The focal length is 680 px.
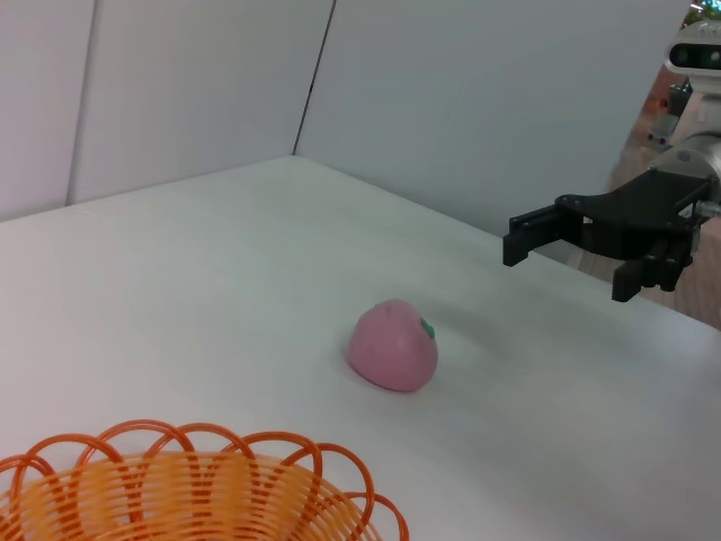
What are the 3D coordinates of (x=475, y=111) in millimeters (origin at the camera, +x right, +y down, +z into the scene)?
(142, -188, 792)

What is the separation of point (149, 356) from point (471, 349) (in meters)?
0.250

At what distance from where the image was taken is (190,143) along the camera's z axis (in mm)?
666

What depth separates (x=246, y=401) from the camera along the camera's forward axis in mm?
395

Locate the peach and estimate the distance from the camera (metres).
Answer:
[392, 347], 0.430 metres

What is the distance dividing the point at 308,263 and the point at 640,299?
15.75 inches

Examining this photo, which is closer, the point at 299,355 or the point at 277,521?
the point at 277,521

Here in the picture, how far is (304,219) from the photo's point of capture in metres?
0.686

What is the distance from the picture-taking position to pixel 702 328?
741 millimetres

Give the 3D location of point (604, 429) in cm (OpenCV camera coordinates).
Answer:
(17.7, 11.0, 48.7)

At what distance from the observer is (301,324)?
0.495 metres

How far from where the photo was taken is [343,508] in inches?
12.42

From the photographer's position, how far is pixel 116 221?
556 millimetres

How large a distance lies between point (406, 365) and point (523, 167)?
1.436 ft

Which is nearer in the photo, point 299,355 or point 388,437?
point 388,437

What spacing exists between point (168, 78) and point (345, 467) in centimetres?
38.7

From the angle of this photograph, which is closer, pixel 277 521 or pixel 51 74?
pixel 277 521

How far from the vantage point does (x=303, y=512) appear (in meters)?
0.317
